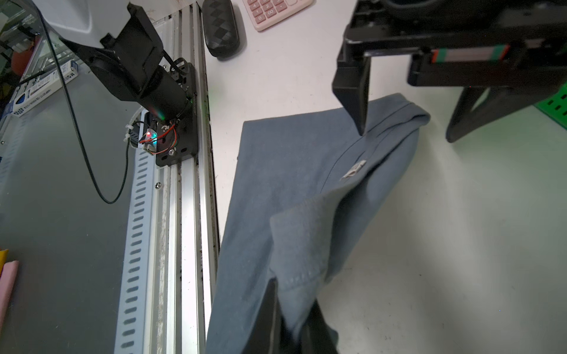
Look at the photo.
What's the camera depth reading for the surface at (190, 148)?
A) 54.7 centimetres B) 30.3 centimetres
B) 30.3 centimetres
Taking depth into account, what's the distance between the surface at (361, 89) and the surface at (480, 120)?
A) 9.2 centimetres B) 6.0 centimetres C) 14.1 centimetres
A) 9.2 centimetres
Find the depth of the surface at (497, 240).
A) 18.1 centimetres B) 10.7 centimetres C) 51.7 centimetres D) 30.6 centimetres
A) 18.1 centimetres
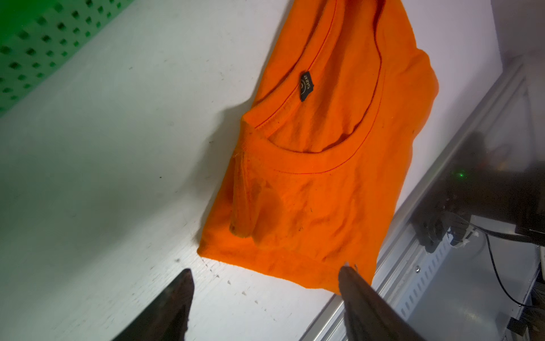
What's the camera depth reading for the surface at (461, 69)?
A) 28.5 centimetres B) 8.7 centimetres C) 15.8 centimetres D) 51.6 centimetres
A) 28.5 centimetres
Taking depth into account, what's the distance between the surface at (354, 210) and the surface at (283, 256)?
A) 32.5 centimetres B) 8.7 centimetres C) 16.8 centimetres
B) 8.7 centimetres
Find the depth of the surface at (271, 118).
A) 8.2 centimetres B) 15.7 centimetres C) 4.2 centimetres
B) 15.7 centimetres
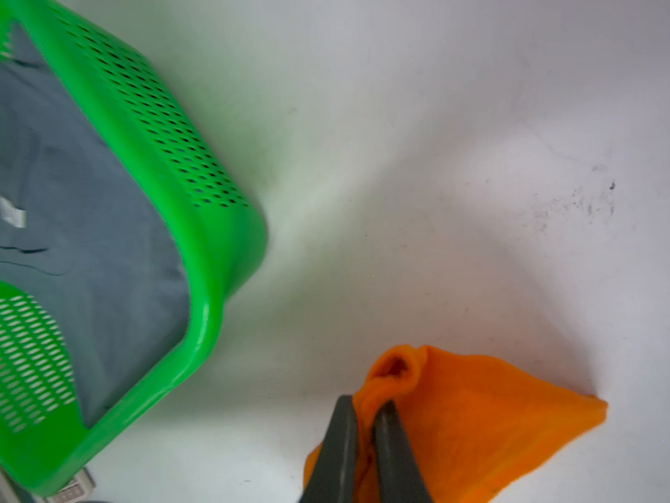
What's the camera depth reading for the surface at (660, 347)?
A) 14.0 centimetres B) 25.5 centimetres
A) 14.0 centimetres
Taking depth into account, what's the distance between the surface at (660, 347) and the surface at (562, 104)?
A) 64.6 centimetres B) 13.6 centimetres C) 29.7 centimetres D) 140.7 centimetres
B) 13.6 centimetres
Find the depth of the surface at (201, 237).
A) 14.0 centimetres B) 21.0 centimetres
A) 14.0 centimetres
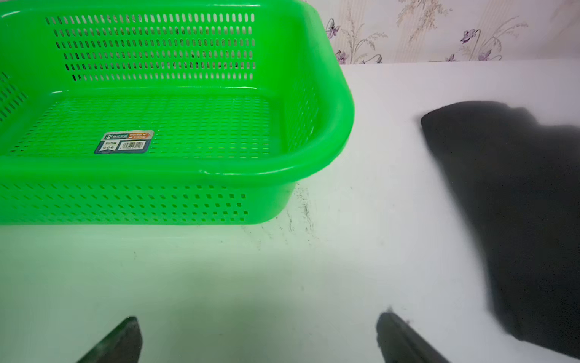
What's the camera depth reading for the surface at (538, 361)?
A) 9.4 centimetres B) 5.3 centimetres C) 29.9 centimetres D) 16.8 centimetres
D) 16.8 centimetres
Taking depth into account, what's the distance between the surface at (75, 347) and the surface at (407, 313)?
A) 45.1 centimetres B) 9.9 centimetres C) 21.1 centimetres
C) 21.1 centimetres
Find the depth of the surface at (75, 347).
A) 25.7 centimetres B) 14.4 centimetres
B) 14.4 centimetres
